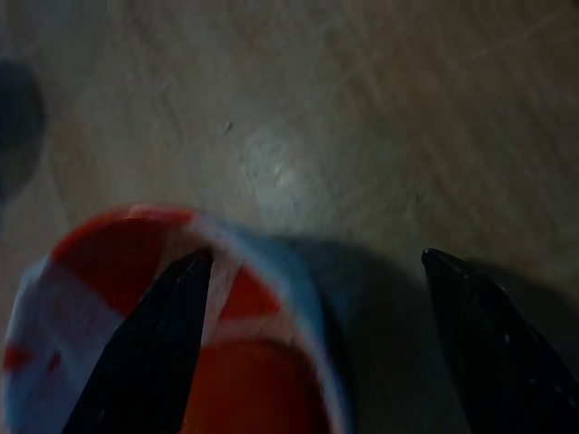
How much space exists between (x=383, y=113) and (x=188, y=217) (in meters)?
0.082

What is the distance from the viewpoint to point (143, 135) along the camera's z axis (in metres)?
0.187

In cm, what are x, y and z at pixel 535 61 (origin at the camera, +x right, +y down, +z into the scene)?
(8.1, -5.1, 11.9)

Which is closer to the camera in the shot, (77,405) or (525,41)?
(77,405)

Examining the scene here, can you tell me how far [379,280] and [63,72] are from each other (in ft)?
0.703

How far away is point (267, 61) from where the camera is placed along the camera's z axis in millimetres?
160

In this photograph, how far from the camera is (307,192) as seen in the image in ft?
0.486

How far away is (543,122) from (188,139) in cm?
14.2

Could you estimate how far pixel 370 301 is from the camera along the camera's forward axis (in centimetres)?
13.4

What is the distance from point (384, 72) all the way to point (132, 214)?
10.4 centimetres

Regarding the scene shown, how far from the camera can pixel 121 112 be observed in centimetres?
19.4

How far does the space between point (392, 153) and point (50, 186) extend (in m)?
0.196

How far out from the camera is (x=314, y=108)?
5.91 inches

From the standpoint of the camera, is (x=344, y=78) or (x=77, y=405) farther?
(x=344, y=78)

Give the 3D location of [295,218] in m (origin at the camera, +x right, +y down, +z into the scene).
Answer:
(0.002, 0.001, 0.149)

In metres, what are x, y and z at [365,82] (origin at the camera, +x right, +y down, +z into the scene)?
(0.029, -0.052, 0.142)

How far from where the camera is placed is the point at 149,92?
7.38 inches

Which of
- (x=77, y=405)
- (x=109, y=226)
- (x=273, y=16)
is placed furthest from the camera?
(x=273, y=16)

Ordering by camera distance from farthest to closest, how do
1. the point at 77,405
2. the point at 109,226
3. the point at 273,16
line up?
the point at 273,16 > the point at 109,226 > the point at 77,405

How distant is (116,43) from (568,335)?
0.783 feet

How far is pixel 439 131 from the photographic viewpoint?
129 mm

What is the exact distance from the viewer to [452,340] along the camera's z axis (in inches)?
3.47

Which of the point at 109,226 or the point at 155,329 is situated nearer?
the point at 155,329
